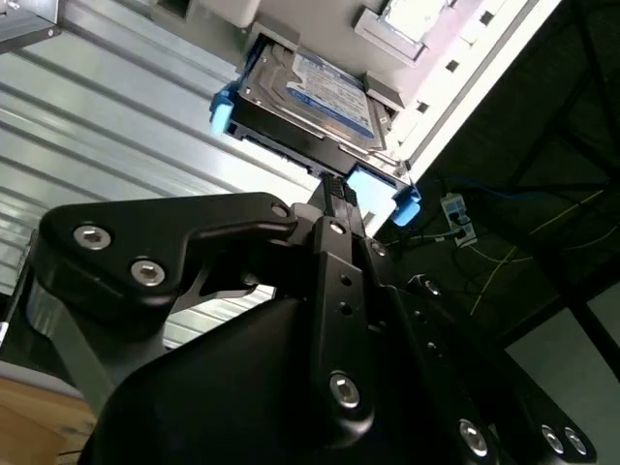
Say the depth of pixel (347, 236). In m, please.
0.123 meters.
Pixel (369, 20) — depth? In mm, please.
283 millimeters.
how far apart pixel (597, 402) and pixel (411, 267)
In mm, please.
788 millimeters.
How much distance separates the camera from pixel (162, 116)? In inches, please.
13.8 inches.
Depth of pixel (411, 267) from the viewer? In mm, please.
1551 millimeters.
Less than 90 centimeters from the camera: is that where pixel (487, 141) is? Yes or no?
No.
